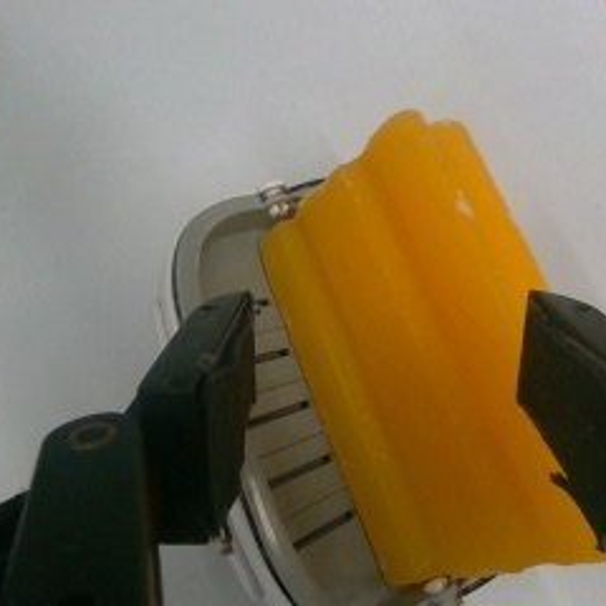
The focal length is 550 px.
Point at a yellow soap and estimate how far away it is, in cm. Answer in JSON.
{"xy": [405, 271], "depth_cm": 14.8}
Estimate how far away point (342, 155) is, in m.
0.224
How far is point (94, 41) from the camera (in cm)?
23.3
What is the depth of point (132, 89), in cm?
22.8
